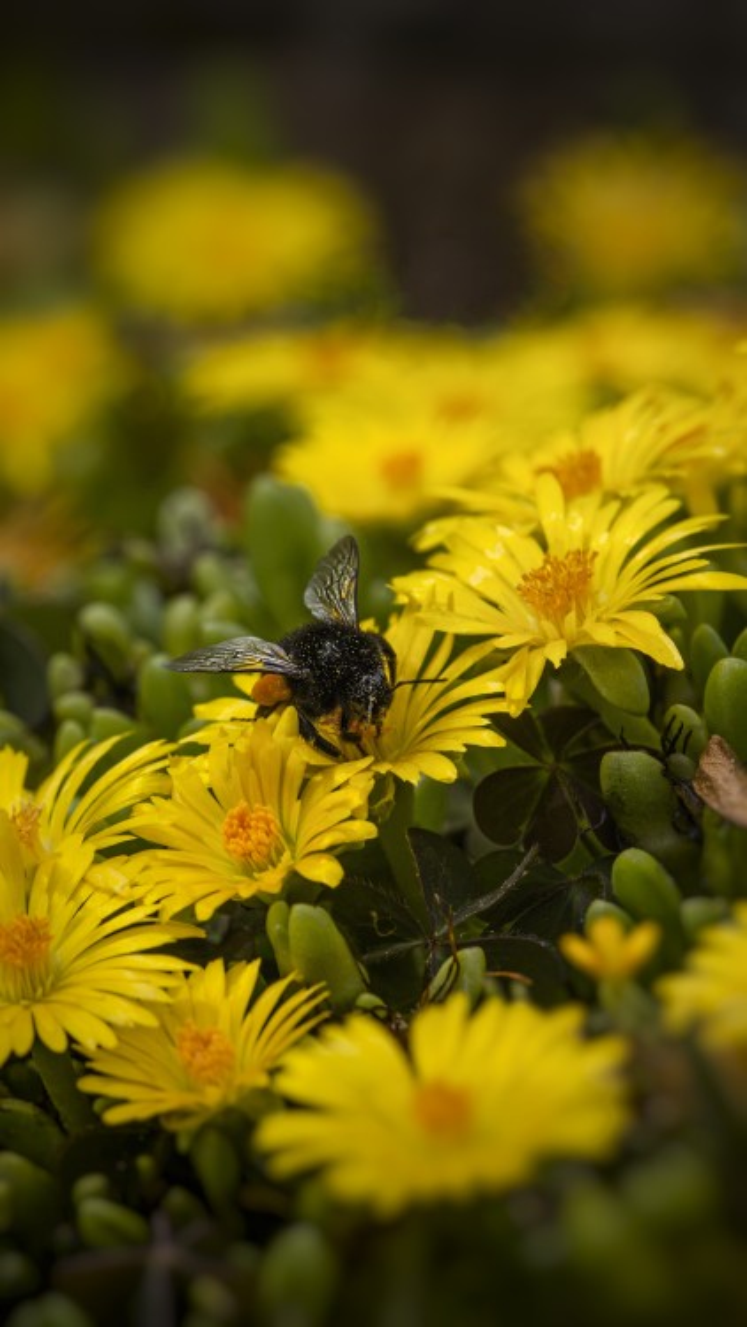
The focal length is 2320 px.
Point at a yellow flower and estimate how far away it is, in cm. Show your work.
Location: (445, 1104)
Edge pixels: (257, 1133), (618, 1076)
Span in pixels = sqrt((618 - 257)^2 + (1133 - 1076)^2) = 365 px
Actual span ≈ 3.3 cm
Distance = focal length * actual span / span in pixels = 2320 * 3.3 / 365 = 21.0 cm
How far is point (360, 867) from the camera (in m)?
0.267
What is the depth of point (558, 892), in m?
0.256
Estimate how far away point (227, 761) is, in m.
0.258
